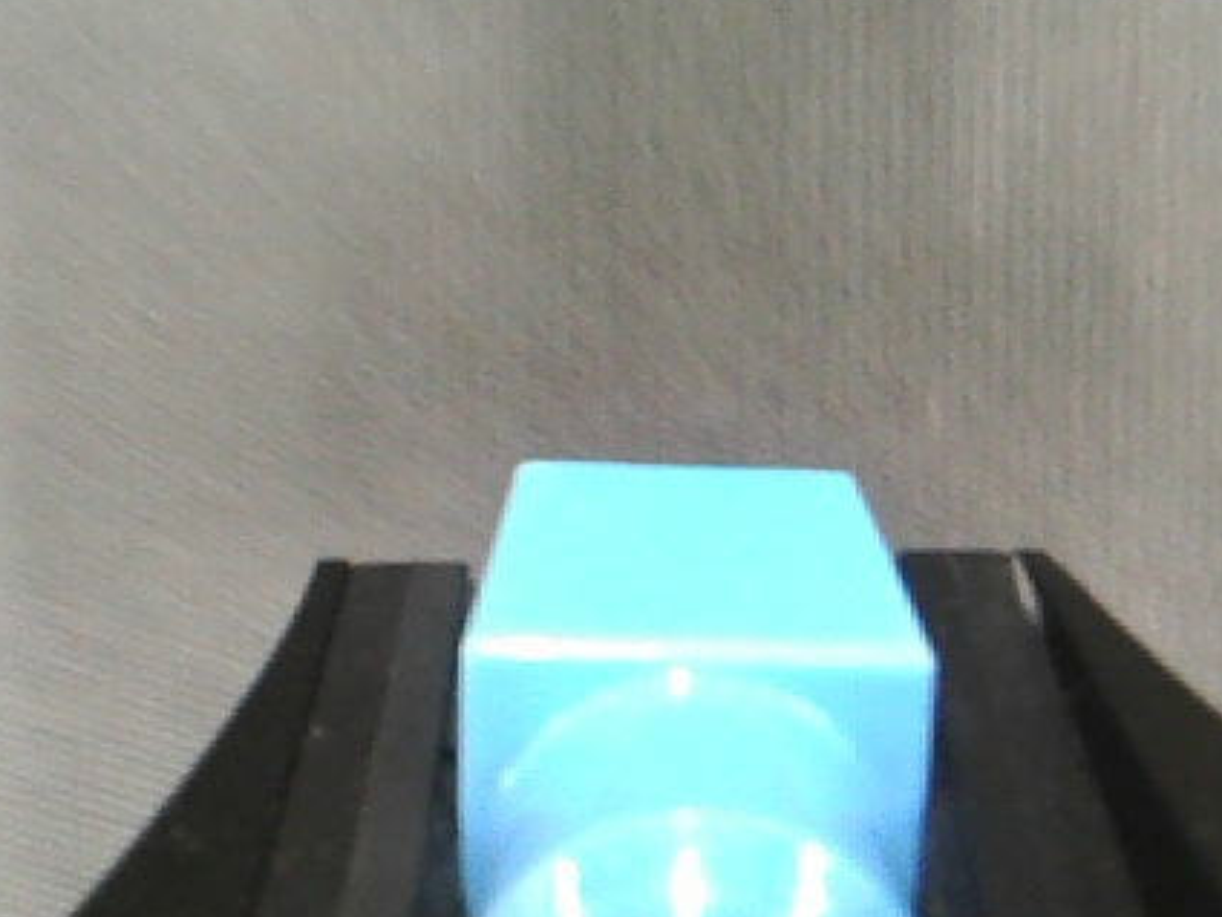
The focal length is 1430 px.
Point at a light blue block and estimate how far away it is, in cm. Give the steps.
Position in the image: (678, 569)
Opposite edges: (459, 739), (935, 739)
Span in the image = 935 − 459 = 476 px
Physical span ≈ 3.0 cm
Depth = focal length × physical span ÷ span in the image = 1430 × 3.0 ÷ 476 = 9.0 cm
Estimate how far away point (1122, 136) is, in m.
0.169
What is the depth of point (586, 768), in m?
0.083
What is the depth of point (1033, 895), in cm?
8.0
